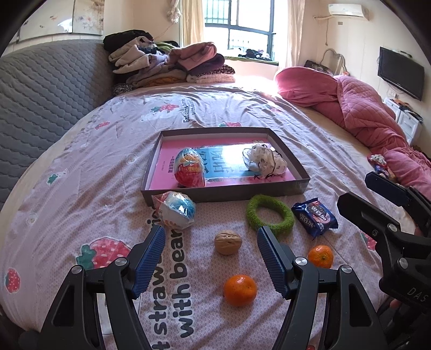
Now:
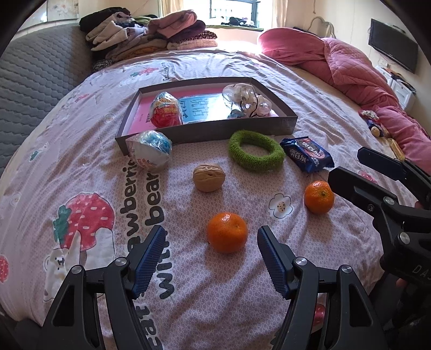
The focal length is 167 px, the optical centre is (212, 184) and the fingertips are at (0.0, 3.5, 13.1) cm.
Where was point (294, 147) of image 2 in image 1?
[303, 212]
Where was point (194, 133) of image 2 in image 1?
[215, 195]
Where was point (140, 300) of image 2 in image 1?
[162, 337]
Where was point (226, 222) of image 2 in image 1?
[241, 284]
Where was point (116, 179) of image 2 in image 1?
[141, 231]
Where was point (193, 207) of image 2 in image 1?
[212, 267]
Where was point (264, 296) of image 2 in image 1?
[265, 339]
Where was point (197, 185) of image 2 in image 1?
[217, 248]
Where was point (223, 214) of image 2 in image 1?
[239, 277]
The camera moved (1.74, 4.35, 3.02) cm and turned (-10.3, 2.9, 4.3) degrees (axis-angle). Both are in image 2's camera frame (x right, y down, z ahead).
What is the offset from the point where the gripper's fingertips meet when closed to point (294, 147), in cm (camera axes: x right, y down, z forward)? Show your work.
Match in image 1: (303, 212)
Lens distortion: too large to triangulate
Estimated depth ≈ 21.1 cm
Right of the camera ≈ 11.4 cm
Down from the camera ≈ -5.2 cm
From the fingertips = (right, down, depth) - fingertips = (11.4, -5.2, 21.1) - (0.0, 3.5, 13.1) = (11.4, -8.7, 8.0) cm
Would the fingertips close on that exact spot? no
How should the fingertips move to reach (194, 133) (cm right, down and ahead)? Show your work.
Match in image 1: (215, 195)
Lens distortion: small
Without the rotation = (215, 195) rotated by (10.3, -2.9, -4.3) degrees = (206, 165)
Parallax in y = 165 - 133 = 32 px
Pixels from centre = 165 - 184 = -19 px
Depth = (focal length * move down - pixels from centre * move ahead) / parallax = (167 * 4.35 - (-19) * 3.02) / 32 = (726.45 - (-57.38)) / 32 = 783.83 / 32 = 24.5 cm
Right of the camera ≈ -2.8 cm
Down from the camera ≈ -7.8 cm
From the fingertips = (right, down, depth) - fingertips = (-2.8, -7.8, 24.5) - (0.0, 3.5, 13.1) = (-2.8, -11.3, 11.4) cm
Would the fingertips close on that exact spot? no
